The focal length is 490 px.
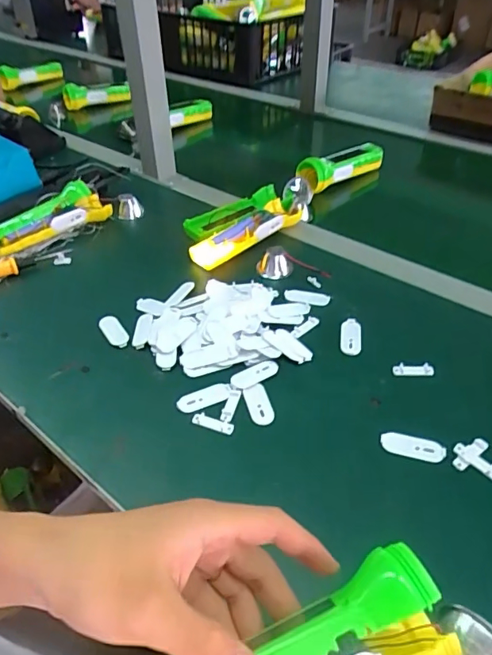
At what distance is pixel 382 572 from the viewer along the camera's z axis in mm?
246

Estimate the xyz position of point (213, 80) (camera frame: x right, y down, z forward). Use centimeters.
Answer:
(-8.8, -67.9, 135.8)

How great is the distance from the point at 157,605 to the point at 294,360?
0.961ft

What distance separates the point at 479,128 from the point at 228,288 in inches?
29.07

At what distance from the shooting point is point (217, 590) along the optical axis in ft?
0.91

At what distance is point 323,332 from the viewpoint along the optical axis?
51.9 centimetres

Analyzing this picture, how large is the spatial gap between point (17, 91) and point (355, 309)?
1.19 meters

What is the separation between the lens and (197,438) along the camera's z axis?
422mm

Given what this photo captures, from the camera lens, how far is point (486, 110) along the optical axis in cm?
94.7

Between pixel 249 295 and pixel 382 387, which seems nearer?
pixel 382 387

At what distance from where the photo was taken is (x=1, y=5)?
2.12 metres

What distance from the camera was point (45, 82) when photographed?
1298 mm

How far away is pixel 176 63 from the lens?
4.413ft

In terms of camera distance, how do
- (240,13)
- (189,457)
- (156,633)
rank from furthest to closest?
(240,13) > (189,457) > (156,633)

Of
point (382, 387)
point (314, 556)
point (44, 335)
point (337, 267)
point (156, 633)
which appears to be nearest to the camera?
point (156, 633)

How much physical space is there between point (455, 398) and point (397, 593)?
246mm

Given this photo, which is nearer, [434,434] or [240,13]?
[434,434]

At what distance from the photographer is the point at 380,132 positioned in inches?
40.94

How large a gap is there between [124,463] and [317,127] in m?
0.96

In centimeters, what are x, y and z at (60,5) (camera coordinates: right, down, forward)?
(-63.8, -111.1, 170.1)

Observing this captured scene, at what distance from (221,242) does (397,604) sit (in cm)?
47.4

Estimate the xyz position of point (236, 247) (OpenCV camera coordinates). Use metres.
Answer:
(-0.013, -0.103, 0.629)

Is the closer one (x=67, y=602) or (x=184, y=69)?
(x=67, y=602)
